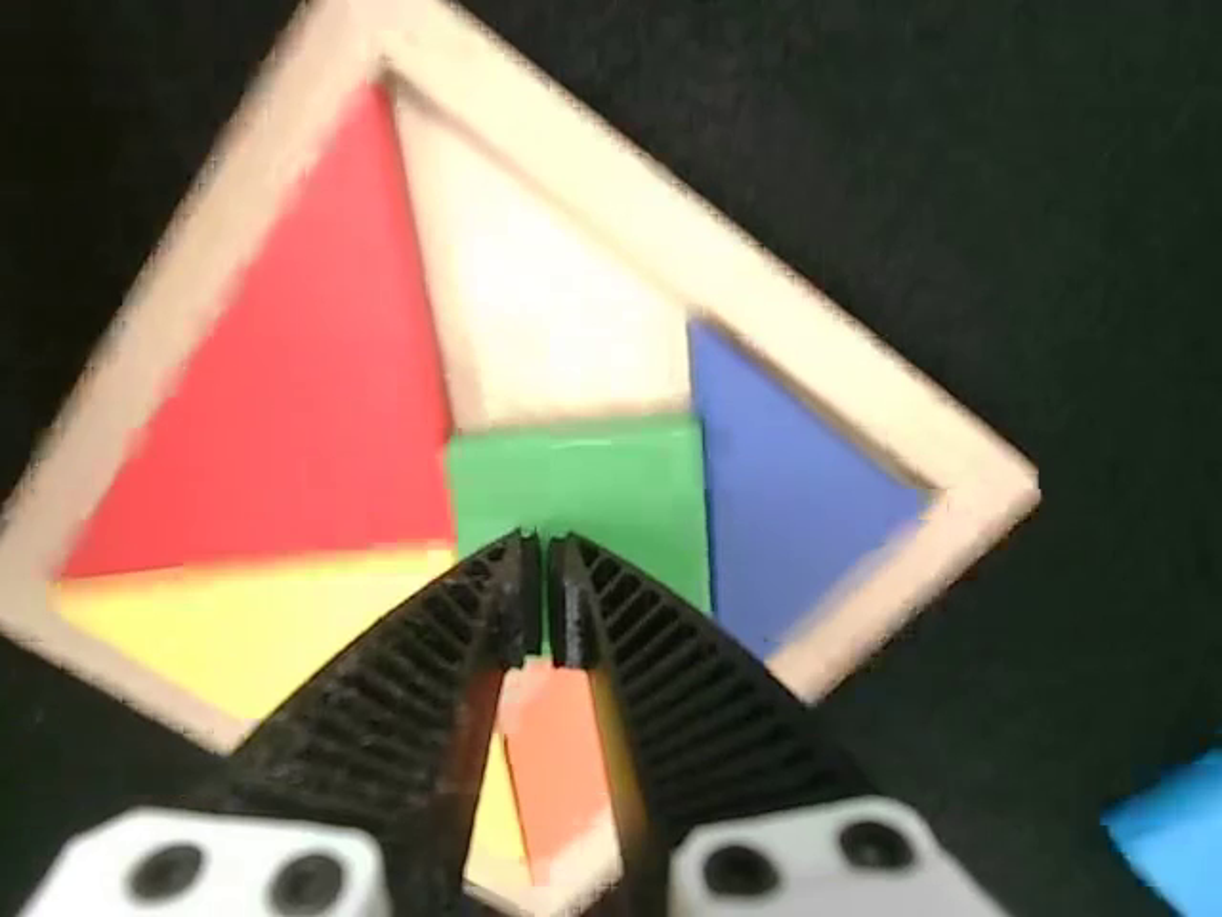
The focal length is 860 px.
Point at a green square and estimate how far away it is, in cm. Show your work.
Position in the image: (583, 480)
Opposite edges: (456, 524), (704, 510)
Apparent span = √((704 − 456)² + (524 − 510)²) = 248 px
Real span ≈ 3.7 cm
Distance = focal length × real span / apparent span = 860 × 3.7 / 248 = 12.8 cm
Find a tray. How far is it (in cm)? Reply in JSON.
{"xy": [764, 325], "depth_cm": 12.5}
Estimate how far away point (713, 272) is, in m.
0.12
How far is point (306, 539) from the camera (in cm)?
13.5
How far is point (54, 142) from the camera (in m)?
0.12
